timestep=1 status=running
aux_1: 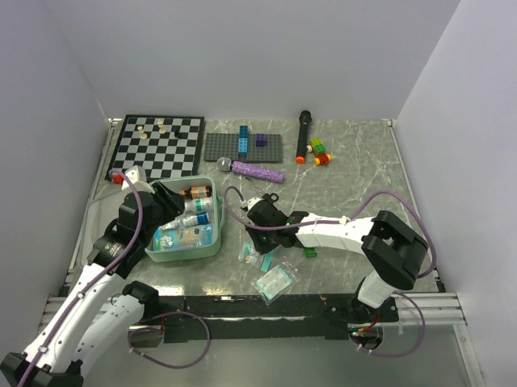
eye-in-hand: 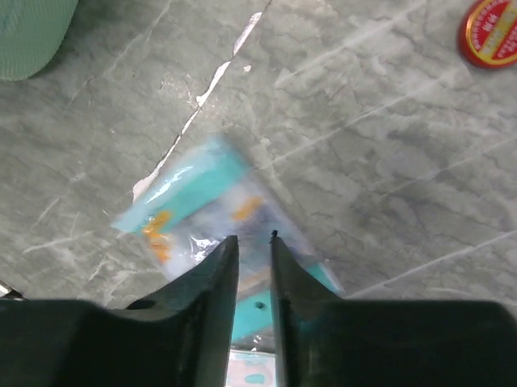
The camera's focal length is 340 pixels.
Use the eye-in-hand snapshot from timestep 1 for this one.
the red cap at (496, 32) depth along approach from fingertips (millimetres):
38
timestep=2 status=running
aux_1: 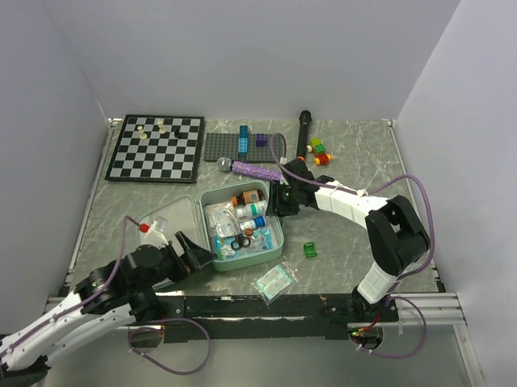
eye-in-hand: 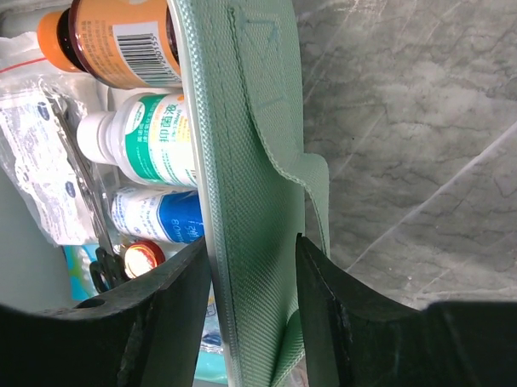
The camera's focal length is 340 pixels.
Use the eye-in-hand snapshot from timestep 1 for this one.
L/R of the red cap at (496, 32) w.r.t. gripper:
right
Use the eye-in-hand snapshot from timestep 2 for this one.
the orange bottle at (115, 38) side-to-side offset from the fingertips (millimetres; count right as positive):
-53
